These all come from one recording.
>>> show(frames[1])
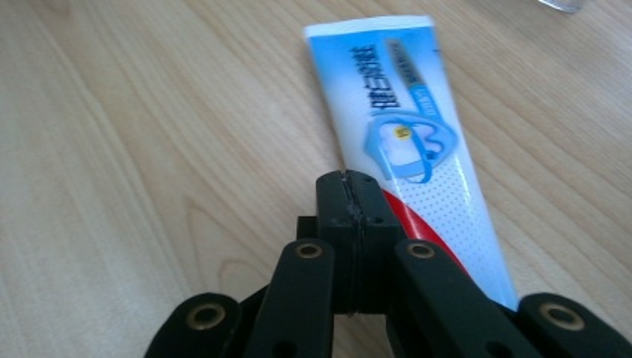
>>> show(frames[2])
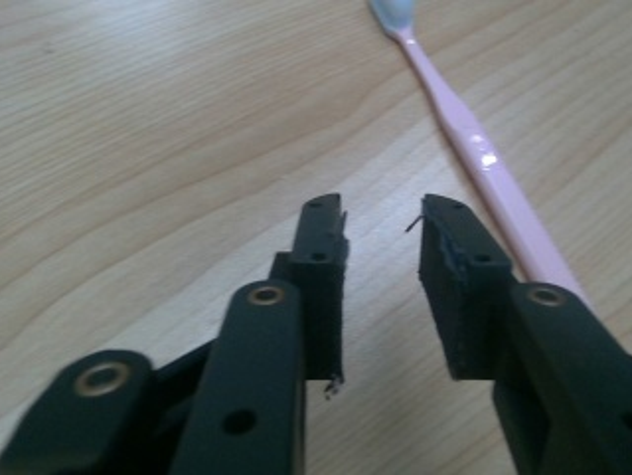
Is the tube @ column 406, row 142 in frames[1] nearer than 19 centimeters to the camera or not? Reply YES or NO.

YES

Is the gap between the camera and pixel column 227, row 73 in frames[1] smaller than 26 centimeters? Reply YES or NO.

YES

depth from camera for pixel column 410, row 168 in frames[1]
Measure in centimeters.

Roughly 12.0 centimeters

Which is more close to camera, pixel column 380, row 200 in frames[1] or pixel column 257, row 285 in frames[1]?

Pixel column 380, row 200 in frames[1]

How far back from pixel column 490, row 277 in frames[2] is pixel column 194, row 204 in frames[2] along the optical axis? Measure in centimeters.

Roughly 6.8 centimeters

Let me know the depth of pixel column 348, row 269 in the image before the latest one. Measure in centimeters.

Roughly 7.5 centimeters

